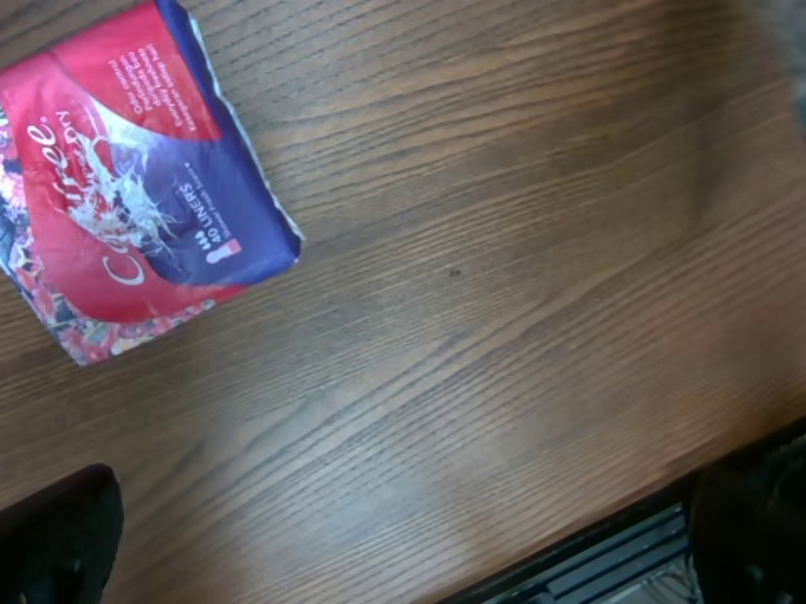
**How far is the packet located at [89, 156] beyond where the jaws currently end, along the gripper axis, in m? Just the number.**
0.163

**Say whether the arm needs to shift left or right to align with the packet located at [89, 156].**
left

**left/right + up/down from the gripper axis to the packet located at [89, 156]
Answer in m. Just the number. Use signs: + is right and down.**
(-0.130, -0.027)

